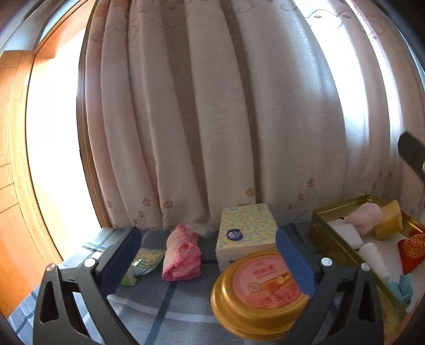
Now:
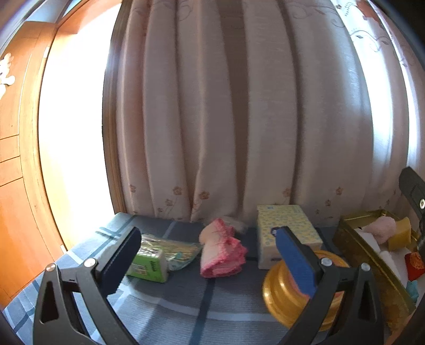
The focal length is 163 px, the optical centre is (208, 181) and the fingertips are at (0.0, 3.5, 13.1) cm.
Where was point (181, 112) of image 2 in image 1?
[139, 130]
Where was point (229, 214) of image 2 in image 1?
[197, 219]
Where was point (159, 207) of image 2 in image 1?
[134, 219]
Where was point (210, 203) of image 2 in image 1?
[176, 210]
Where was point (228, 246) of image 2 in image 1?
[184, 250]
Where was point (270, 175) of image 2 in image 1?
[228, 177]
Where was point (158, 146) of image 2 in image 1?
[122, 163]
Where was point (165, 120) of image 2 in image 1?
[124, 139]
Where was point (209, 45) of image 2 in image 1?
[151, 62]
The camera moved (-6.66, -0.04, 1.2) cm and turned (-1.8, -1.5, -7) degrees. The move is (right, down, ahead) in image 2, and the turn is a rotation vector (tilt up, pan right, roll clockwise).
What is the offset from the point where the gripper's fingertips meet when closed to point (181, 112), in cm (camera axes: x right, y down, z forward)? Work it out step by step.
Same point in image 1: (139, 130)
Lens distortion: too large to triangulate
Estimated depth ≈ 28.1 cm
Right of the camera ≈ -5.0 cm
Down from the camera ≈ -12.8 cm
From the fingertips = (right, down, depth) - fingertips = (-5.0, -12.8, 28.1) - (0.0, 3.5, 13.1) = (-5.0, -16.3, 15.0) cm
Would closing now pinch that exact spot? no
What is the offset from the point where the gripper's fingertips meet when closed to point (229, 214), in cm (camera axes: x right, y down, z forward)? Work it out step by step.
Same point in image 1: (197, 219)
Lens distortion: small
With the camera's turn undone = (197, 219) rotated by (1.8, 1.5, 7) degrees = (197, 212)
Shift in x = 197 - 229 = -32 px
Pixels from centre = 197 - 208 = -11 px
Depth = (focal length × move right - pixels from centre × move ahead) / shift = (163 × (-6.66) - (-11) × 1.2) / (-32) = (-1085.58 - (-13.2)) / (-32) = -1072.38 / (-32) = 33.5 cm
Right of the camera ≈ 4.5 cm
Down from the camera ≈ 6.9 cm
From the fingertips = (right, down, depth) - fingertips = (4.5, 6.9, 33.5) - (0.0, 3.5, 13.1) = (4.5, 3.4, 20.4) cm
Would closing now pinch that exact spot? no
